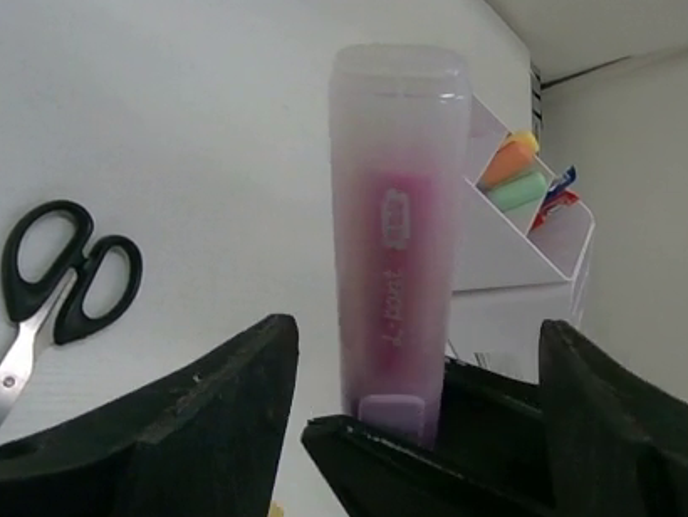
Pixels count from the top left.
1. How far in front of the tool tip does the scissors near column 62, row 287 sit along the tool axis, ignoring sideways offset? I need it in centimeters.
The scissors near column 62, row 287: 9.9 centimeters.
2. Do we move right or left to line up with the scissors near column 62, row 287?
That's left.
